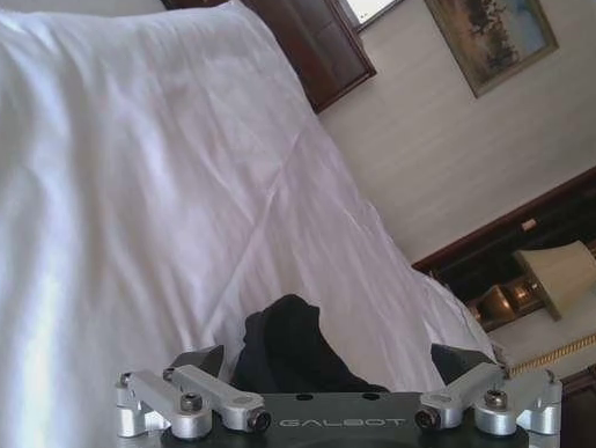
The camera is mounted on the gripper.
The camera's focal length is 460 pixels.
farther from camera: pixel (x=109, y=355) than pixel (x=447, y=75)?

no

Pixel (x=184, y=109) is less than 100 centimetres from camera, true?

yes

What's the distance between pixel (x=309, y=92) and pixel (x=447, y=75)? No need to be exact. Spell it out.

one hundred seven centimetres

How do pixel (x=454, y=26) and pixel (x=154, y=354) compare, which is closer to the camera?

pixel (x=154, y=354)

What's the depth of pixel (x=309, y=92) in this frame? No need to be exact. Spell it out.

two hundred ninety-five centimetres

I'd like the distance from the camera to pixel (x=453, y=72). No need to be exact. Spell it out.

three hundred twenty-eight centimetres

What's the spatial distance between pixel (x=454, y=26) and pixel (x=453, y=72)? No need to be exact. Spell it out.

thirty centimetres

